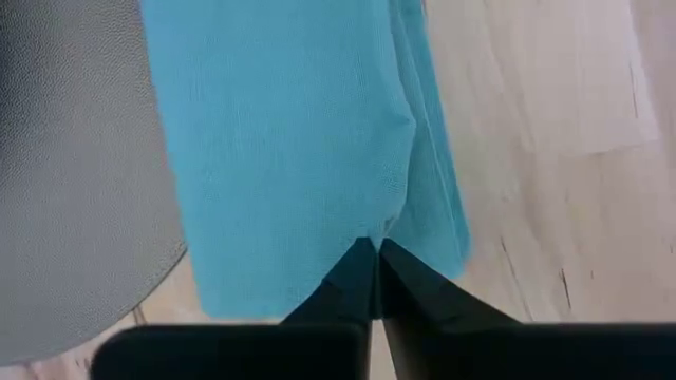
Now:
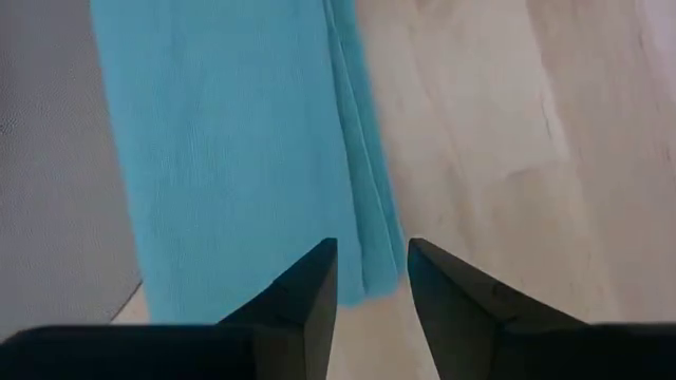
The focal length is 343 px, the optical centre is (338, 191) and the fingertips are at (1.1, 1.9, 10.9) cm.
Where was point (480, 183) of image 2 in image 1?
[554, 161]
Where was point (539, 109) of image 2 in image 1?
[627, 82]
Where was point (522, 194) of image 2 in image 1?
[602, 177]
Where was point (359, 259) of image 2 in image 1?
[419, 247]
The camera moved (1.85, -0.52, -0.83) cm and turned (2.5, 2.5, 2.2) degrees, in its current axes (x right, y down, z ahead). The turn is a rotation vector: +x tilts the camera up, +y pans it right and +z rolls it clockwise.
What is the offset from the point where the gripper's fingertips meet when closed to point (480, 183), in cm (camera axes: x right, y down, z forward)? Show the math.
Match in image 1: (554, 161)
Lens distortion: small
With the camera's turn undone = (554, 161) rotated by (-2.5, -2.5, -2.2) degrees = (532, 169)
Disparity in x = 532 - 480 = 52 px
Pixels from centre = 532 - 338 = 194 px
Depth = (focal length * move right - pixels from centre * move ahead) / disparity = (343 * 1.85 - 194 * (-0.83)) / 52 = (634.55 - (-161.02)) / 52 = 795.57 / 52 = 15.3 cm
Right of the camera = (x - centre x) * depth / focal length = (480 - 338) * 15.3 / 343 = 6.3 cm
Down from the camera = (y - centre y) * depth / focal length = (183 - 191) * 15.3 / 343 = -0.4 cm
Offset = (right, down, depth) - fingertips = (6.3, -0.4, 15.3) - (1.1, 1.9, 10.9) = (5.2, -2.3, 4.4) cm
Between the fingers? no
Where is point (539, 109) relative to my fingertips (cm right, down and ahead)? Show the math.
Match in image 1: (627, 82)
Lens distortion: small
With the camera's turn undone = (627, 82) rotated by (-2.5, -2.5, -2.2) degrees = (595, 91)
Disparity in x = 595 - 539 = 56 px
Pixels from centre = 595 - 338 = 257 px
Depth = (focal length * move right - pixels from centre * move ahead) / disparity = (343 * 1.85 - 257 * (-0.83)) / 56 = (634.55 - (-213.31)) / 56 = 847.86 / 56 = 15.1 cm
Right of the camera ≈ 9.0 cm
Down from the camera ≈ -3.7 cm
Offset = (right, down, depth) - fingertips = (9.0, -3.7, 15.1) - (1.1, 1.9, 10.9) = (7.9, -5.6, 4.2) cm
Between the fingers? no
